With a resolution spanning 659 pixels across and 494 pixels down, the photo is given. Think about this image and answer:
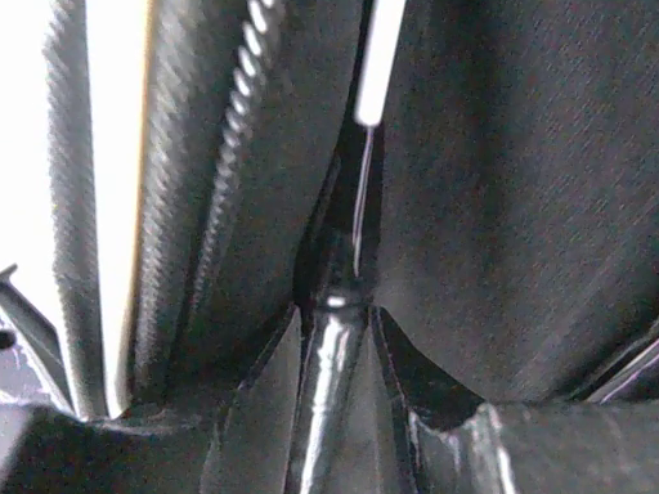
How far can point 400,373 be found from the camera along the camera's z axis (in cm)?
9.1

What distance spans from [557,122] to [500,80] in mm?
18

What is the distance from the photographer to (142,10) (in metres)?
0.06

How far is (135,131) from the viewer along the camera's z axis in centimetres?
6.6

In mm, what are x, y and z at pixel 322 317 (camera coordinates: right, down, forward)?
(-2, 20, 143)

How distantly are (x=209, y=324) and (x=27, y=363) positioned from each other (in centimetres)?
8.8

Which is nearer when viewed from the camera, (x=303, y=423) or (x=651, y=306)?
(x=651, y=306)

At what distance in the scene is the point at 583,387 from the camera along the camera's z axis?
119 mm

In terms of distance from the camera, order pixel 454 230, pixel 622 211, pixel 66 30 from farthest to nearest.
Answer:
pixel 454 230 > pixel 622 211 > pixel 66 30

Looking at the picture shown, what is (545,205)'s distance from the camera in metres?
0.12

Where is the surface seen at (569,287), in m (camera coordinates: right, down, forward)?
(0.057, 0.010, 0.116)

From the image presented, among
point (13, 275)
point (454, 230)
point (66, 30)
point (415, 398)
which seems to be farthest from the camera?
point (13, 275)

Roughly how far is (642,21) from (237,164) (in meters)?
0.08

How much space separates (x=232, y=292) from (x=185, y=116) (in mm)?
42

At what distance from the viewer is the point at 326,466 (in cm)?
17.0

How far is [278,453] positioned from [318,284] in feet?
0.15

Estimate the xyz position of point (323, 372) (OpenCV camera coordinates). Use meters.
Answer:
(-0.002, 0.038, 0.152)

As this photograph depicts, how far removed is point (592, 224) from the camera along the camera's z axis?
107 millimetres

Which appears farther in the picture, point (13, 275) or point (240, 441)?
point (13, 275)

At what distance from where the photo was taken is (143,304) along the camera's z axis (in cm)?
8.4

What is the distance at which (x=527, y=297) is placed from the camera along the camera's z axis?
13.0 cm

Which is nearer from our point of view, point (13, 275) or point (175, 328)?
point (175, 328)

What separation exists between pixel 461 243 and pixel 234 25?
10.4 centimetres
